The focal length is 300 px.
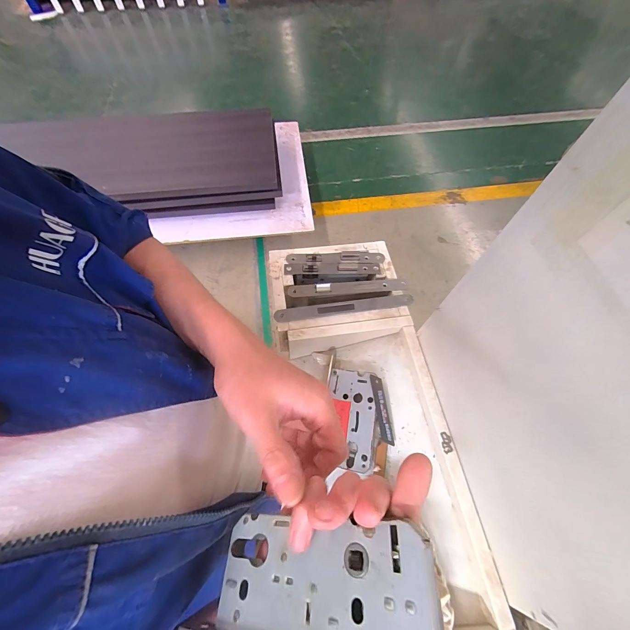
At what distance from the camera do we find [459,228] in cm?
224.1

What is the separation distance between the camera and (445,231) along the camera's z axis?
2.239 meters

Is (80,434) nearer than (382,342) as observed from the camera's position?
Yes

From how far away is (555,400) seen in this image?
0.244 m

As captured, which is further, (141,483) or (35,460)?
(141,483)

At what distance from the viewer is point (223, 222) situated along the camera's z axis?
2.030 m

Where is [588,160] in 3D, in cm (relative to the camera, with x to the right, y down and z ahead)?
(18.2, -10.3, 20.0)

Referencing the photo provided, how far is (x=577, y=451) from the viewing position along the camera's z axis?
23.0 centimetres

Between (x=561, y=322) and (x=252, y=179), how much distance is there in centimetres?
198.8

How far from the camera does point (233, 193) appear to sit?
195.6 cm

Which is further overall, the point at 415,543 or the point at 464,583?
the point at 464,583

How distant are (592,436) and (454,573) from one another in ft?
0.893

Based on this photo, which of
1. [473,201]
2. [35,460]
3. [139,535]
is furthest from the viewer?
[473,201]

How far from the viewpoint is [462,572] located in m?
0.361

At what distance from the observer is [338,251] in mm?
558

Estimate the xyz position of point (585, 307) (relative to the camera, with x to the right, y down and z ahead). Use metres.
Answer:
(0.190, -0.005, 0.211)

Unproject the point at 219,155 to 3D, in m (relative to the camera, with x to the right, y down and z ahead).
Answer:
(-0.691, -1.152, 2.167)

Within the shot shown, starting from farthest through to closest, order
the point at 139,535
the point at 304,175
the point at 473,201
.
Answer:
the point at 473,201 → the point at 304,175 → the point at 139,535

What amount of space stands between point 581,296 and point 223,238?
2048mm

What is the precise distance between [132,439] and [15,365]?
0.279ft

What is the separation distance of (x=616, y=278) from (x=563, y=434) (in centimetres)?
13.0

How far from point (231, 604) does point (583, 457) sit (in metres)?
0.269

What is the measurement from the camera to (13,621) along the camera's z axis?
12.4cm
